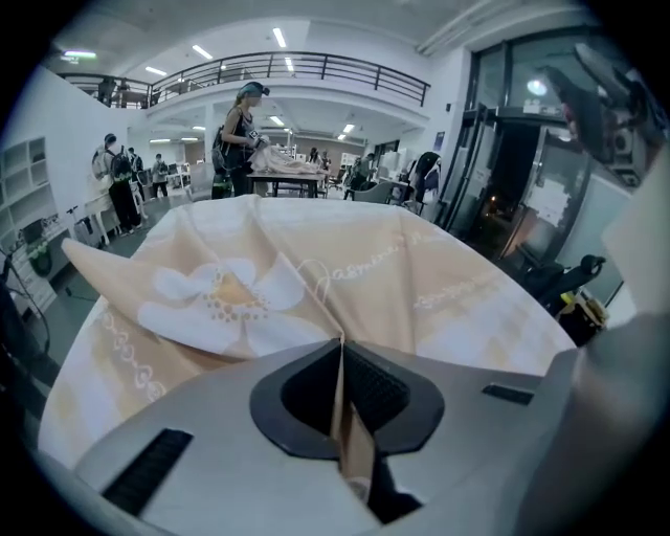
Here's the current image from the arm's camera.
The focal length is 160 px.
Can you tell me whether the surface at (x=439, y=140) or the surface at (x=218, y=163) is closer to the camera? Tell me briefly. The surface at (x=218, y=163) is closer to the camera.
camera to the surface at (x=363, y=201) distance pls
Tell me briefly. 1.58 meters or so.
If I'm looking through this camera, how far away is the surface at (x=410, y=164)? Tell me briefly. Looks like 3.26 meters.
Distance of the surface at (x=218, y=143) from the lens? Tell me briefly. 1.05 meters or so.
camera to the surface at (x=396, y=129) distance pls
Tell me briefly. Estimated at 3.78 meters.
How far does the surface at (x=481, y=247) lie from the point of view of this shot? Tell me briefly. The depth is 2.27 meters.
